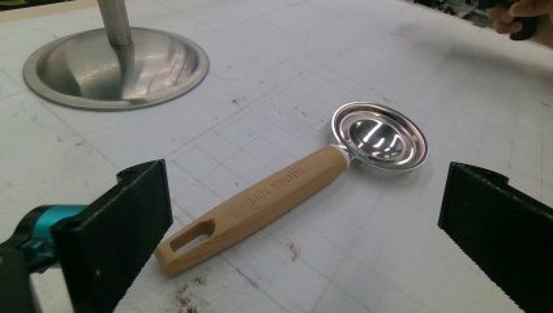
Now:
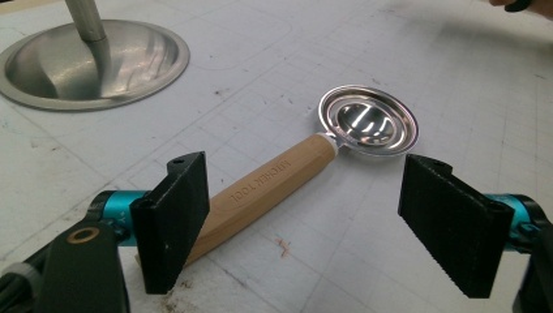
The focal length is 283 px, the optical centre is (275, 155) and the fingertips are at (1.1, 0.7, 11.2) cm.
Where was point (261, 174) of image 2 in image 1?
[276, 179]
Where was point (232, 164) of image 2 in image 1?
[247, 170]
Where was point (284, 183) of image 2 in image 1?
[298, 189]
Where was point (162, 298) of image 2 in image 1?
[176, 291]
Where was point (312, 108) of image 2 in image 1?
[325, 122]
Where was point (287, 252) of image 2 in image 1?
[298, 256]
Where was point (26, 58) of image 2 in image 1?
[57, 58]
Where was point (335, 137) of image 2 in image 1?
[347, 150]
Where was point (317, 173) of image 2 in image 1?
[328, 183]
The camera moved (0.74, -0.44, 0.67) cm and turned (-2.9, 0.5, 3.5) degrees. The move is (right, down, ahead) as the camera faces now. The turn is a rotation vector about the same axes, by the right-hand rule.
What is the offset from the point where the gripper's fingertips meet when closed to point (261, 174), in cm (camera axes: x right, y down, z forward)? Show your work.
In image 1: (276, 179)
Lens distortion: small
Without the rotation = (276, 179) rotated by (2.9, -0.5, -3.5) degrees = (275, 165)
Shift in x = 275 - 261 = 14 px
Pixels from centre = 275 - 275 = 0 px
Depth = (focal length * move right - pixels from centre * move ahead) / shift = (283 * 0.74 - 0 * 0.67) / 14 = (209.42 - 0) / 14 = 209.42 / 14 = 15.0 cm
Right of the camera = (x - centre x) * depth / focal length = (261 - 275) * 15.0 / 283 = -0.7 cm
Down from the camera = (y - centre y) * depth / focal length = (174 - 155) * 15.0 / 283 = 1.0 cm
From the fingertips = (right, down, depth) - fingertips = (-0.7, 1.0, 15.0) - (1.1, 0.7, 11.2) = (-1.8, 0.3, 3.8) cm
Is that point where the fingertips would close? no
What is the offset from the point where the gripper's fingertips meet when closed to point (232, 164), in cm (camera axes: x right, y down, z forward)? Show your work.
In image 1: (247, 170)
Lens distortion: small
Without the rotation = (247, 170) rotated by (2.9, -0.5, -3.5) degrees = (245, 157)
Shift in x = 245 - 232 = 13 px
Pixels from centre = 245 - 275 = -30 px
Depth = (focal length * move right - pixels from centre * move ahead) / shift = (283 * 0.74 - (-30) * 0.67) / 13 = (209.42 - (-20.1)) / 13 = 229.52 / 13 = 17.7 cm
Right of the camera = (x - centre x) * depth / focal length = (232 - 275) * 17.7 / 283 = -2.7 cm
Down from the camera = (y - centre y) * depth / focal length = (164 - 155) * 17.7 / 283 = 0.6 cm
From the fingertips = (right, down, depth) - fingertips = (-2.7, 0.6, 17.7) - (1.1, 0.7, 11.2) = (-3.8, -0.1, 6.5) cm
Is that point where the fingertips would close? no
